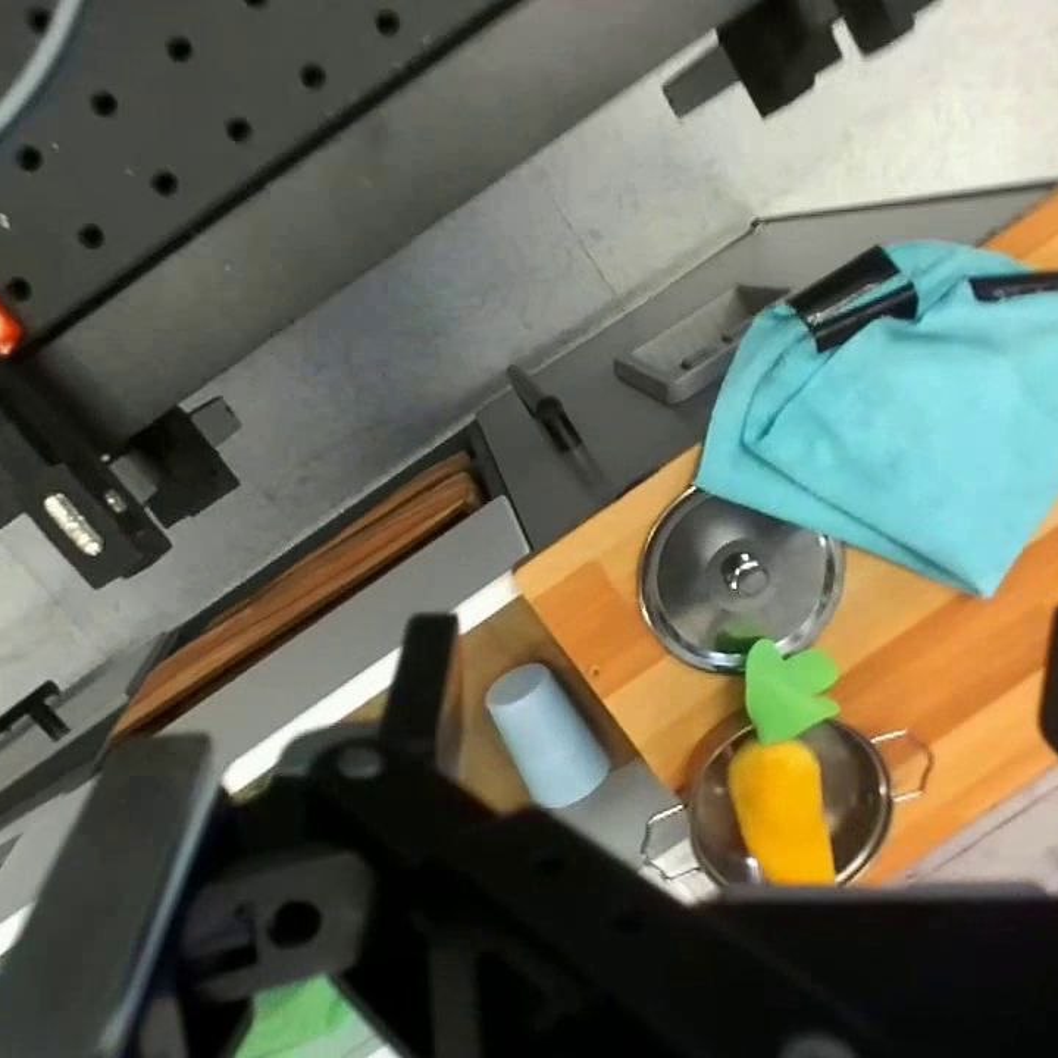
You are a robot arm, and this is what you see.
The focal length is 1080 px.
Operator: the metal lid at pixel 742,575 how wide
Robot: 9.4 centimetres.
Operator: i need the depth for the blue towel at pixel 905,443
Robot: 47.5 centimetres.
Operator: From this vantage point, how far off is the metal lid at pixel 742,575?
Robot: 49.9 centimetres.
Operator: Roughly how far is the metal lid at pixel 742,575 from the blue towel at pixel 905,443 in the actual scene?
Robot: 9.4 centimetres.
